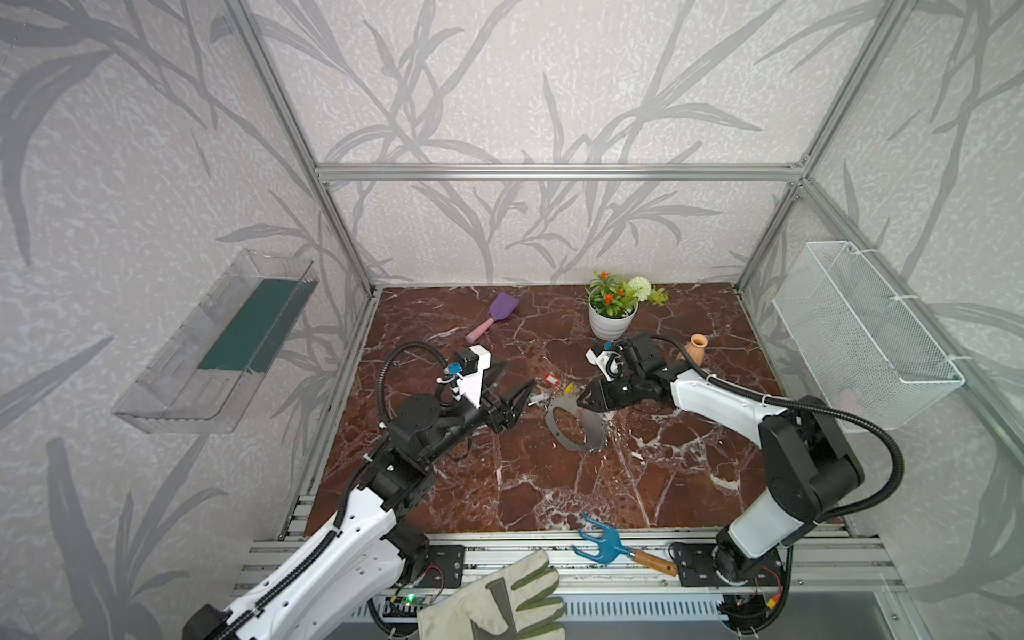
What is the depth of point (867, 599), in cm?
73.1
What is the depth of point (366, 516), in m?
0.502
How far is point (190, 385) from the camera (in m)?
0.634
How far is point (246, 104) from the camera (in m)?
0.763
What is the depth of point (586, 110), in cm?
87.3
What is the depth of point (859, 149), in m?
0.827
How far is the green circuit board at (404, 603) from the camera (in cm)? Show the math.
Opposite edges: (384, 603), (423, 603)
Real span ≈ 6.9 cm
Span in the image = 423 - 384 = 39 px
Focal length ≈ 390 px
Depth = focal length * real span / span in the image = 390 * 6.9 / 39 = 69.0 cm
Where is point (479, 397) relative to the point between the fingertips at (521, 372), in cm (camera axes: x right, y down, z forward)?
-6.1, 2.7, -8.3
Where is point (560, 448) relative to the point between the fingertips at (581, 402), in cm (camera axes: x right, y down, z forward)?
-4.7, 11.0, 1.7
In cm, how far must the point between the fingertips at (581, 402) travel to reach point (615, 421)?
12.3
